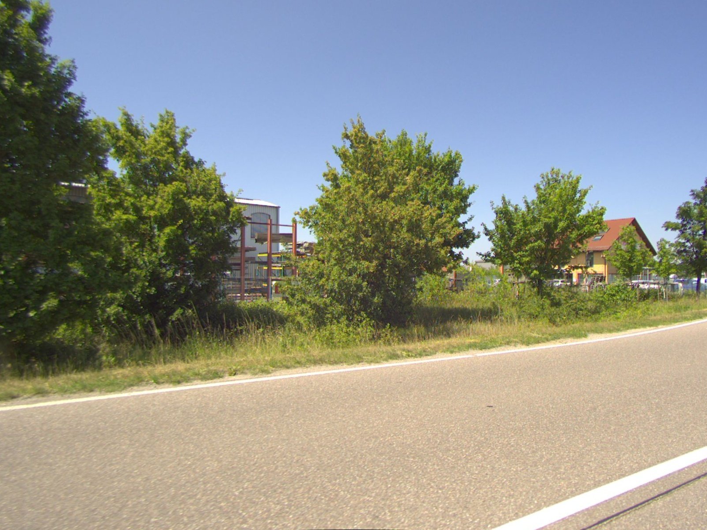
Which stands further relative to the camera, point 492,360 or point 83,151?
point 83,151

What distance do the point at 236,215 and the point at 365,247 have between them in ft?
16.4

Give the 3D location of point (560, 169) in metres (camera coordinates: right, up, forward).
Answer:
(9.54, 4.23, 20.02)

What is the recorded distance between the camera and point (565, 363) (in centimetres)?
690

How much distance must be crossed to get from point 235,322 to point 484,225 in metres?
11.9

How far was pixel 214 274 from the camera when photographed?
1569 cm

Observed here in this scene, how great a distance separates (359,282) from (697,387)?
7857mm

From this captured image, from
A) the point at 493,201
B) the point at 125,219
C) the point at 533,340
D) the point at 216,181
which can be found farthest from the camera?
the point at 493,201

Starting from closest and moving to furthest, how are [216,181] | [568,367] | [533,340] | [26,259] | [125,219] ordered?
[568,367]
[26,259]
[533,340]
[125,219]
[216,181]

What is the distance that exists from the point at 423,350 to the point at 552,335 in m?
3.84

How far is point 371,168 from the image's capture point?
14.0 meters

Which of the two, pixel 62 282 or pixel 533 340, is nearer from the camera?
pixel 62 282

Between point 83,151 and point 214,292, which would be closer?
point 83,151

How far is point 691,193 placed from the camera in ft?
102

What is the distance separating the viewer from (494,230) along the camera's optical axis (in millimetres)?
20767

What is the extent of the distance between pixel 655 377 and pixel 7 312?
31.5 feet

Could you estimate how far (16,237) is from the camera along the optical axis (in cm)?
659

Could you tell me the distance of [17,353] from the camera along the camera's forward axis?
7.85 m

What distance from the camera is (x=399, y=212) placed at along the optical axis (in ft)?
39.1

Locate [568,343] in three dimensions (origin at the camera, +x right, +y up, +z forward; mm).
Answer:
(4302, -1510, 8669)

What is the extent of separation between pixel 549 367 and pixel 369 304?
7.15 m

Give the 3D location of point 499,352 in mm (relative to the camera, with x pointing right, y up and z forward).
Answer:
(2569, -1479, 7645)

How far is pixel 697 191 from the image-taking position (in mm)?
30621
